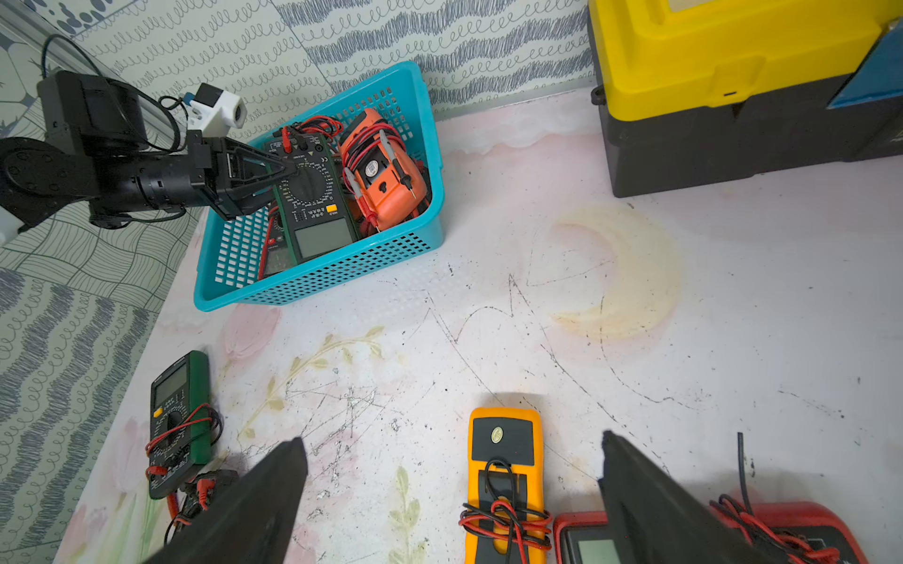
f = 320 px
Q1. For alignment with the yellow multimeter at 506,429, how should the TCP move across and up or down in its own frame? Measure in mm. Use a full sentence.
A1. The sideways and vertical offset from the gripper's axis to the yellow multimeter at 506,429 is 53 mm to the right and 161 mm down.

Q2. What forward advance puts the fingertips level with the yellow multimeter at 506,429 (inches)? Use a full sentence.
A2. The along-axis distance from the fingertips to the yellow multimeter at 506,429 works out to 5.5 in.

